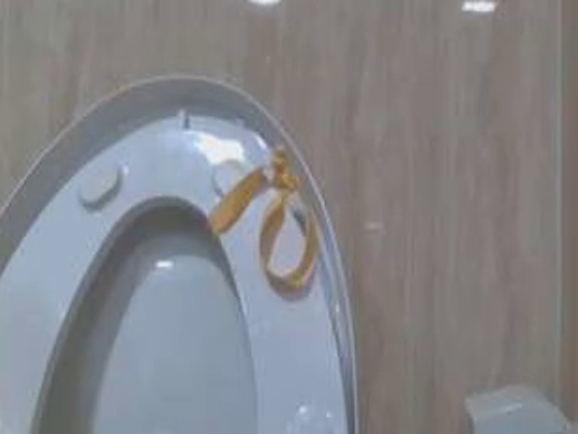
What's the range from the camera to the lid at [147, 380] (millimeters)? 622
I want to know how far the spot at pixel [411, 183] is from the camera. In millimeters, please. 849
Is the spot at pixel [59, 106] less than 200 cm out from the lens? Yes
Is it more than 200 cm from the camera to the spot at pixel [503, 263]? No
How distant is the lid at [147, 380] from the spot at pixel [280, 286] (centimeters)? 16.1
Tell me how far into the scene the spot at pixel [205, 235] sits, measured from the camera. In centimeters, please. 63.0
